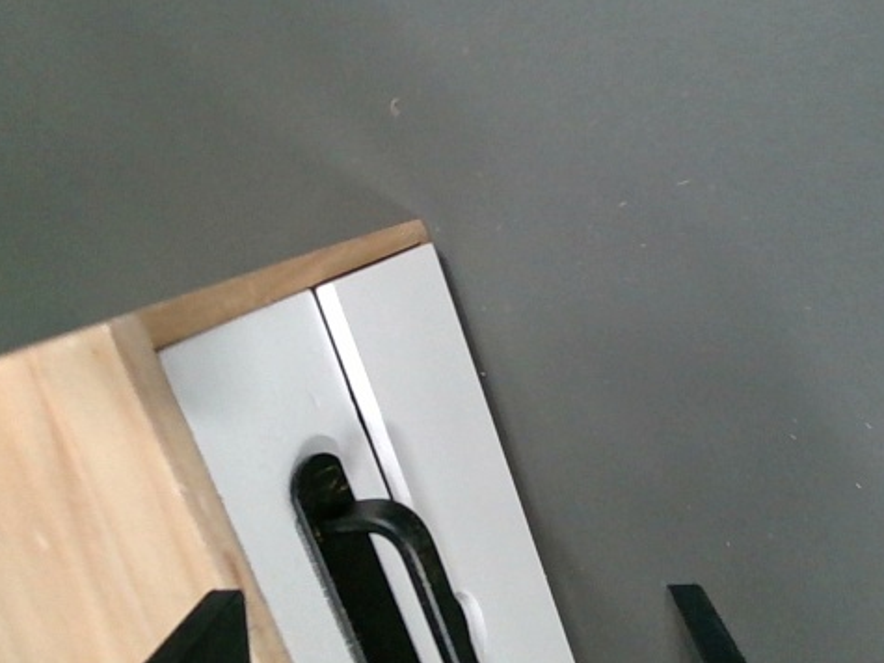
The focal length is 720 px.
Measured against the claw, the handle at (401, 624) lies left.
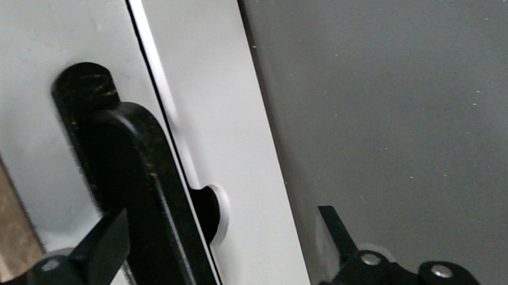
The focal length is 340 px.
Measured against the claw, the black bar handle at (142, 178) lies left.
